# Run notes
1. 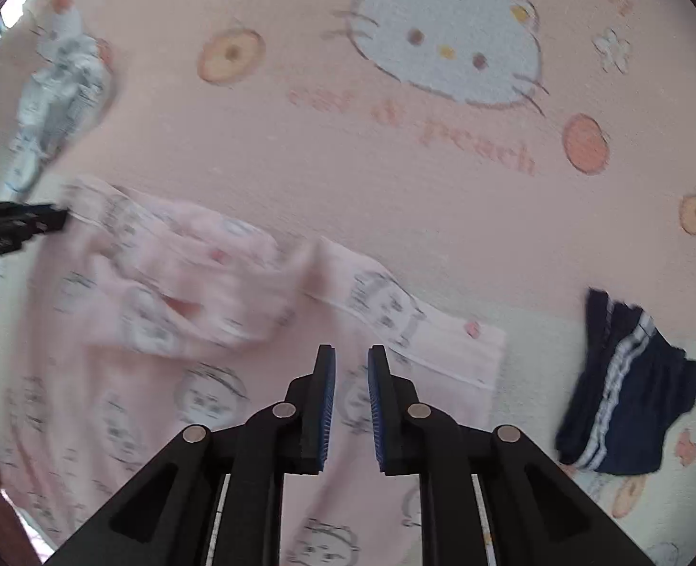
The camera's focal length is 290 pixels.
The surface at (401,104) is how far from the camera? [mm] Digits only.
226
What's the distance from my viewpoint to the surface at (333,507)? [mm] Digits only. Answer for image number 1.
156
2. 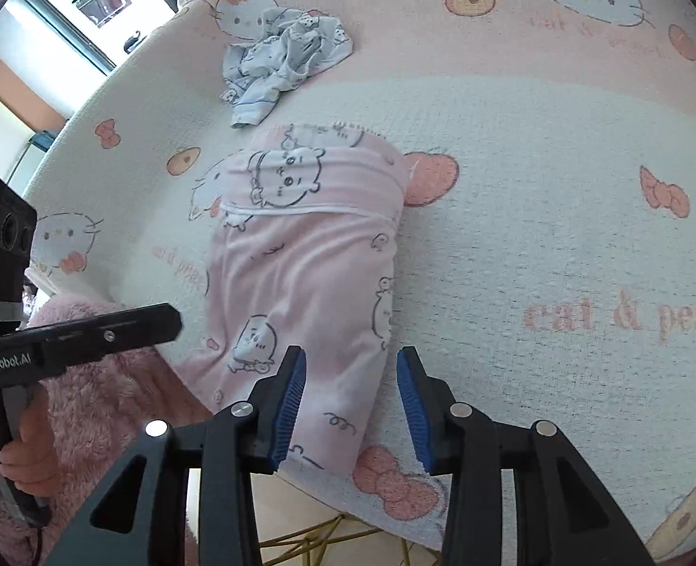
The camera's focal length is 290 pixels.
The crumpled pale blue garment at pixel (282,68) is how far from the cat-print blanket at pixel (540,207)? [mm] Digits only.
372
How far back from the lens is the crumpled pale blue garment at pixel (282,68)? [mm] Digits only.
322
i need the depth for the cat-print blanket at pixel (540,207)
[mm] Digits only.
138
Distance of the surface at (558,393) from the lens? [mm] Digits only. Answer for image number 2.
101
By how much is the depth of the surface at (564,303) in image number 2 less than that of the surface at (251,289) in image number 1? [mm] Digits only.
78
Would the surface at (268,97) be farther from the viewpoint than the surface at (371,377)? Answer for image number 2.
yes
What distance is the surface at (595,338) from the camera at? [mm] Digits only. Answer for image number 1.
169
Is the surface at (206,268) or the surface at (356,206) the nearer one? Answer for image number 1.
surface at (206,268)
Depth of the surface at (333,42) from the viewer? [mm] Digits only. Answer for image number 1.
200
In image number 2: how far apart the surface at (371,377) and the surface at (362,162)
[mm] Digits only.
95
